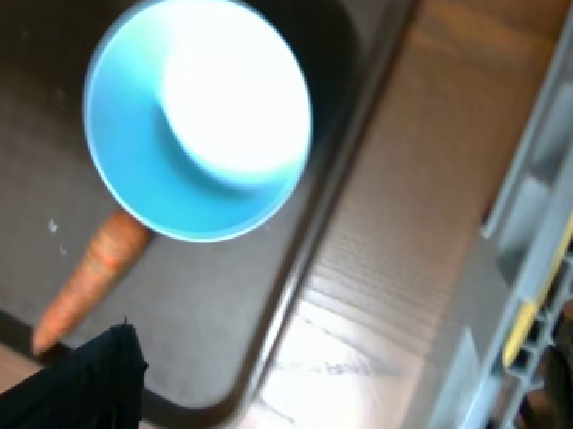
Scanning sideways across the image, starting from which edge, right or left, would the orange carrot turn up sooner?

left

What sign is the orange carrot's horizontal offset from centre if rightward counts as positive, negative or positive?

negative

